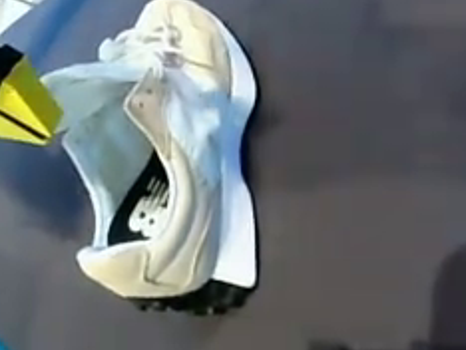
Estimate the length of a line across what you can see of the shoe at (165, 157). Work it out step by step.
Actual size ≈ 12.7 cm
Endpoints: (80, 174), (242, 143)
Size in the image = √((242 − 80)² + (174 − 143)²) = 165 px
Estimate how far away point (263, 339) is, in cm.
29.7
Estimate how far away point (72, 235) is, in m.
0.48
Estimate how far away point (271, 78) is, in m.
0.32
